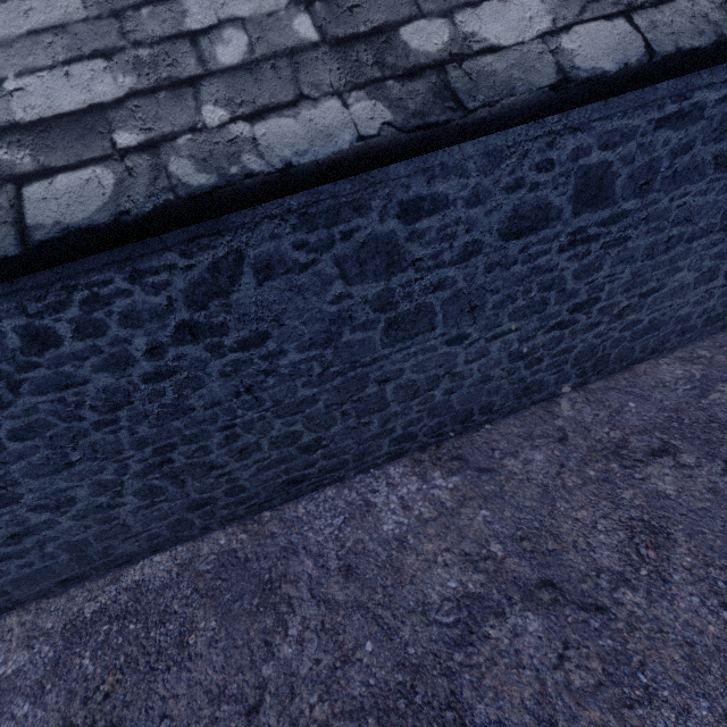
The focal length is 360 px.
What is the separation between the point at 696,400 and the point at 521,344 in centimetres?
190

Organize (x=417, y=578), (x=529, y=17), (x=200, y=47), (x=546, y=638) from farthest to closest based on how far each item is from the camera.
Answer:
(x=417, y=578), (x=546, y=638), (x=529, y=17), (x=200, y=47)

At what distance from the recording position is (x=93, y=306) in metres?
2.18

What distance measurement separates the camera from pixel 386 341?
2936 millimetres

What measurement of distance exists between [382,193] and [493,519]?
273 cm

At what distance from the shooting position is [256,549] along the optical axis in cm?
337

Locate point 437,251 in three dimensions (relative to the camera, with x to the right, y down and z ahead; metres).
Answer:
(0.54, -0.81, 2.63)

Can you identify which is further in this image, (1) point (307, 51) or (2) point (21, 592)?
(2) point (21, 592)

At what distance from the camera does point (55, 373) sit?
91.7 inches

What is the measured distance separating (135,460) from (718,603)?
13.9 ft

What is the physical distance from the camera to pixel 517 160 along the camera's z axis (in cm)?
243

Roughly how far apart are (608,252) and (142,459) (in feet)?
13.8

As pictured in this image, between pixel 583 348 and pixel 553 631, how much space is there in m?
2.50

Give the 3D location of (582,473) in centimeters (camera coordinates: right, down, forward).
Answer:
(196, 98, 327)

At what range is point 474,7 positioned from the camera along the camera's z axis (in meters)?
2.17

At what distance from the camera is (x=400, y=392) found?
3291 millimetres

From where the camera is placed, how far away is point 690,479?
3023 millimetres

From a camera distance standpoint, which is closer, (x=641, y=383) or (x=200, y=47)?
(x=200, y=47)

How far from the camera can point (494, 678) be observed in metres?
2.34

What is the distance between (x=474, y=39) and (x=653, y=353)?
3724 millimetres

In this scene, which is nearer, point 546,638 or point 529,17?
point 529,17

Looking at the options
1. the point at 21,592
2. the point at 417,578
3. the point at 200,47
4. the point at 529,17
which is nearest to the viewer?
the point at 200,47

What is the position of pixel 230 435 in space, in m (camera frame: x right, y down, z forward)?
(-1.10, 0.60, 3.01)
